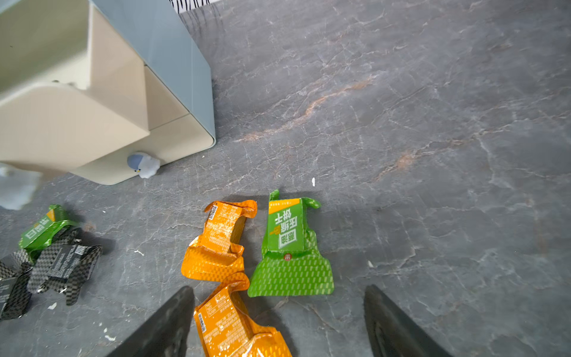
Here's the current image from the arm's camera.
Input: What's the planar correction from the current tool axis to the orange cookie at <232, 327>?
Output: Move the gripper 0.037m to the left and 0.076m down.
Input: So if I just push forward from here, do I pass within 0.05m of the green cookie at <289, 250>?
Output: Yes.
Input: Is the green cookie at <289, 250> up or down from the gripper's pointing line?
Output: For pointing at the green cookie at <289, 250>, the required vertical shift in gripper coordinates is down.
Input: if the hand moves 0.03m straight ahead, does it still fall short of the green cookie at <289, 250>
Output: Yes.
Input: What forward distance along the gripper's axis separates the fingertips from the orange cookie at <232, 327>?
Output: Close to 0.026m.
